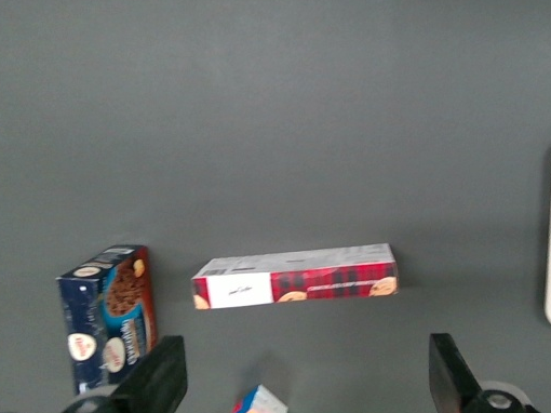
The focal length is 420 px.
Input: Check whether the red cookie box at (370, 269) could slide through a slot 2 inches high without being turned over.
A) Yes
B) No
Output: B
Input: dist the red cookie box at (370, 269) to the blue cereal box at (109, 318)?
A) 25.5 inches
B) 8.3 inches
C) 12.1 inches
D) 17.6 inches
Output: C
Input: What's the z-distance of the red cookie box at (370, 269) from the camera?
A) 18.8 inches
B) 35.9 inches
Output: A
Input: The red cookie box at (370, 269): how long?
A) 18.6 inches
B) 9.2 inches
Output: B
